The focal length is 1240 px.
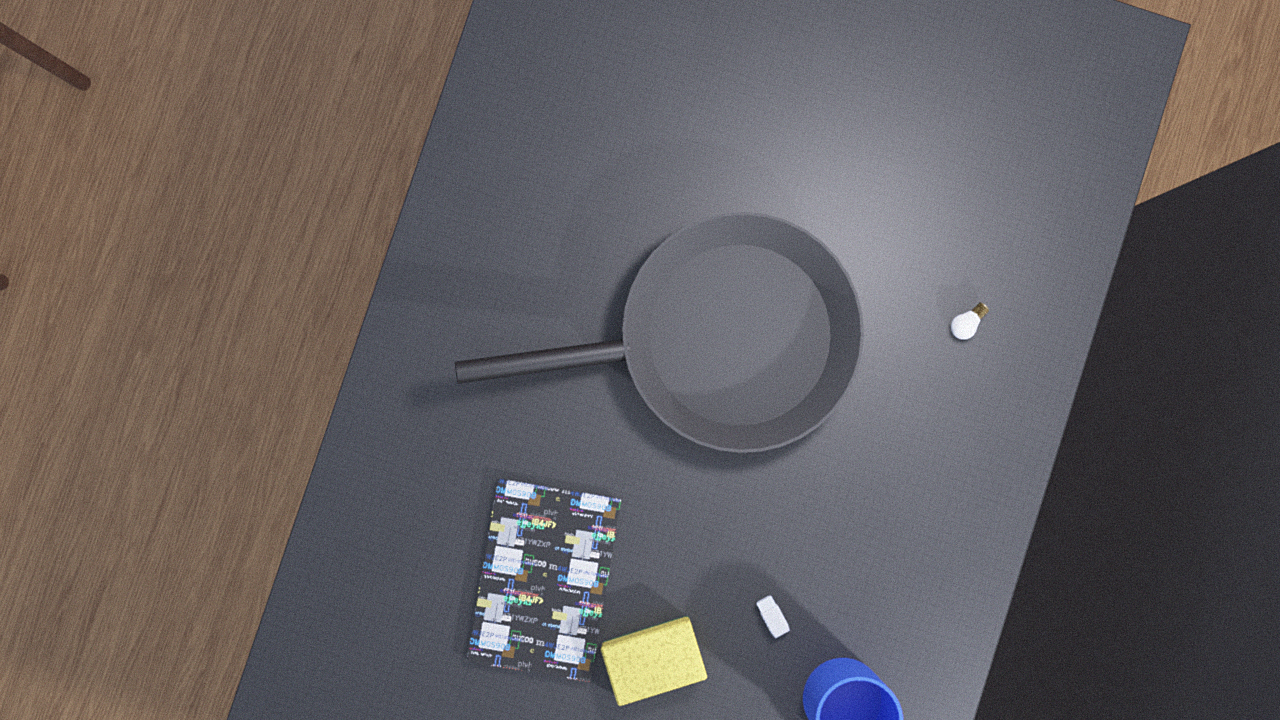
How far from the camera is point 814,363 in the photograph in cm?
127.3

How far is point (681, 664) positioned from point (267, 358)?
121.2cm

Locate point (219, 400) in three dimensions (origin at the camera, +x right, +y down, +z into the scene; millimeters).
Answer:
(-735, 71, 2169)

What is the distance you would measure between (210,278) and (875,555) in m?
1.393

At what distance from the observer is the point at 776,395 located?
4.171 feet

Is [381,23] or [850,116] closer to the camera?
[850,116]

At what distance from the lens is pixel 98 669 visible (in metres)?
2.146

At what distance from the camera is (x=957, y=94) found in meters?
1.291

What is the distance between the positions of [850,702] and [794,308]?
1.324ft

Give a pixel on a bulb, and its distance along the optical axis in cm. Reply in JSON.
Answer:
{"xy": [968, 321], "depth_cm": 125.5}

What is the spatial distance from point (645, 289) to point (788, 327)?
6.04 inches

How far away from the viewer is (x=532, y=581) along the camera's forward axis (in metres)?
1.256

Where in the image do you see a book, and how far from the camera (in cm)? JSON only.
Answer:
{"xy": [543, 580], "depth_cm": 125.6}

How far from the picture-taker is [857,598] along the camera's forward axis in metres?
1.265

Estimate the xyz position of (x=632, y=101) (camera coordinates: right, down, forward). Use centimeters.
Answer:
(-0.8, -26.9, 129.1)

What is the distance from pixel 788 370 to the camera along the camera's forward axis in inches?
50.10

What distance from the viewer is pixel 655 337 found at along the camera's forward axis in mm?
1274

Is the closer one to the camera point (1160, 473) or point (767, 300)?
point (767, 300)
